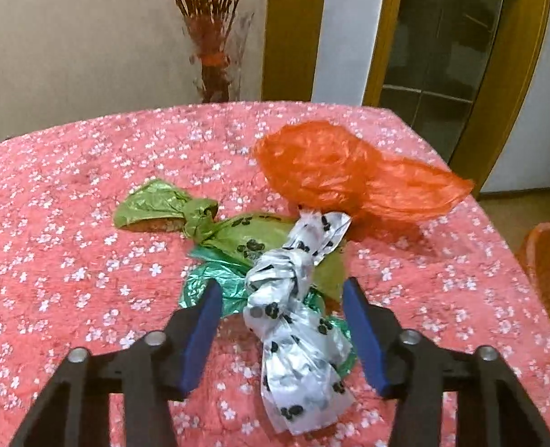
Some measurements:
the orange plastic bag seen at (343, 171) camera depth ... 19.9 cm.
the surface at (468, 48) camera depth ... 99.8 cm.
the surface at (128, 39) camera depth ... 59.7 cm.
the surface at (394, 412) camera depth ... 12.5 cm.
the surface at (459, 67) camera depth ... 108.9 cm.
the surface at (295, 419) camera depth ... 10.5 cm.
